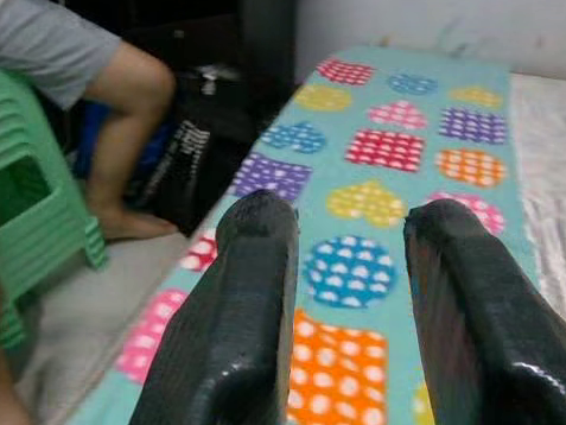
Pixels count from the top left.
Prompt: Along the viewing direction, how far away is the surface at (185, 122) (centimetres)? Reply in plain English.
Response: From the viewpoint of this photo, the surface at (185, 122) is 119.6cm away.

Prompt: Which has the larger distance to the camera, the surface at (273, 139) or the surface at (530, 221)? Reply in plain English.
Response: Of the pair the surface at (273, 139) and the surface at (530, 221), the one farther out is the surface at (273, 139).

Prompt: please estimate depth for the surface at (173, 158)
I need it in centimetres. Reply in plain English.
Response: The distance between the lens and the surface at (173, 158) is 121.4cm.

